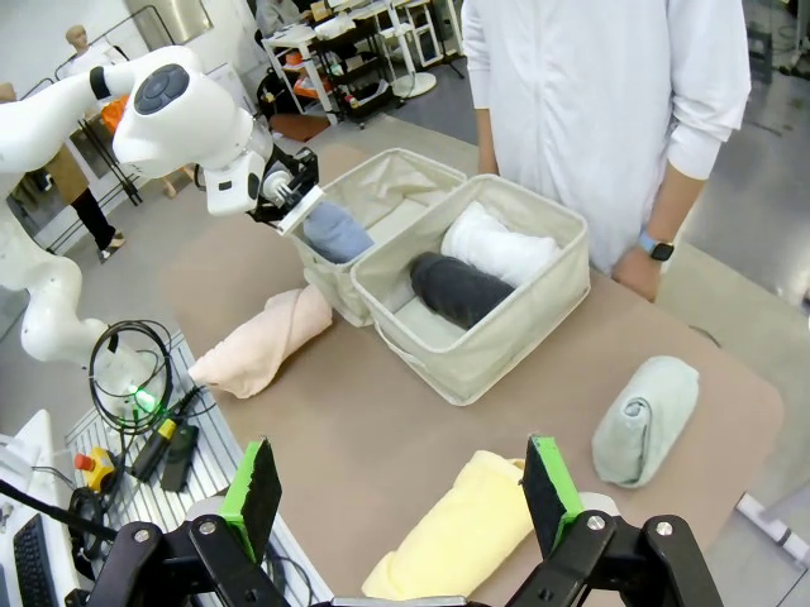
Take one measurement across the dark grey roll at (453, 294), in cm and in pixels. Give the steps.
Physical size ≈ 8.1 cm
Opposite edges: (443, 315), (468, 265)
Size in pixels = sqrt((468 - 443)^2 + (315 - 265)^2) = 56 px
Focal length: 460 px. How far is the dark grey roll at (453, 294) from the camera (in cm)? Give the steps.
Distance = focal length * physical size / size in pixels = 460 * 8.1 / 56 = 66.5 cm
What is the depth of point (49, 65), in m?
2.641
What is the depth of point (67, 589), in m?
0.637
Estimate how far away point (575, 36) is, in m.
0.485
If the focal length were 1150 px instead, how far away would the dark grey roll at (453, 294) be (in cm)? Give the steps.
Distance = focal length * physical size / size in pixels = 1150 * 8.1 / 56 = 166.3 cm
